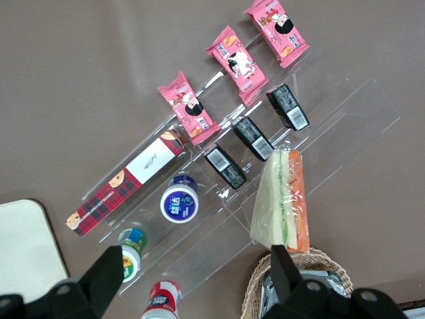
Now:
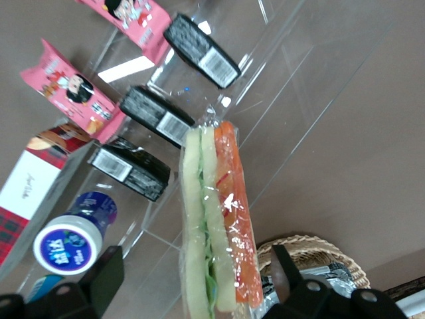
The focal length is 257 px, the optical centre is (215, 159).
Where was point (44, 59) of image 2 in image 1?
[177, 83]
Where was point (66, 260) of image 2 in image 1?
[177, 212]
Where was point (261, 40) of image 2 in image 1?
[312, 101]
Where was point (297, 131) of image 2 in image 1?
[322, 169]
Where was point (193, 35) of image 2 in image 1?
[289, 97]
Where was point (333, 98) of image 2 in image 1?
[351, 151]
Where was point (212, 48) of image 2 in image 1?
[297, 106]
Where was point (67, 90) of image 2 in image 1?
[186, 105]
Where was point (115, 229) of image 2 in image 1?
hidden
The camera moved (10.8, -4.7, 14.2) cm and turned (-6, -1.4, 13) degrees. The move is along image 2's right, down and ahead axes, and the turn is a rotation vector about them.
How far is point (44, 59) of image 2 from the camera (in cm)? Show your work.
Match in image 1: (177, 83)
Lens distortion: small
Without the rotation = (177, 83) rotated by (6, 1.4, -13) degrees = (162, 64)
Shift in x = 162 - 44 = 118 px
Pixels from centre = 162 - 215 = -53 px
Depth = (focal length * move right - pixels from centre * move ahead) / shift = (257 * 10.8 - (-53) * 14.2) / 118 = (2775.6 - (-752.6)) / 118 = 3528.2 / 118 = 29.9 cm
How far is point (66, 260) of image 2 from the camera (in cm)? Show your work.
Match in image 1: (177, 212)
Lens distortion: small
Without the rotation = (177, 212) rotated by (6, 1.4, -13) degrees = (194, 191)
Shift in x = 194 - 66 = 128 px
Pixels from centre = 194 - 215 = -21 px
Depth = (focal length * move right - pixels from centre * move ahead) / shift = (257 * 10.8 - (-21) * 14.2) / 128 = (2775.6 - (-298.2)) / 128 = 3073.8 / 128 = 24.0 cm
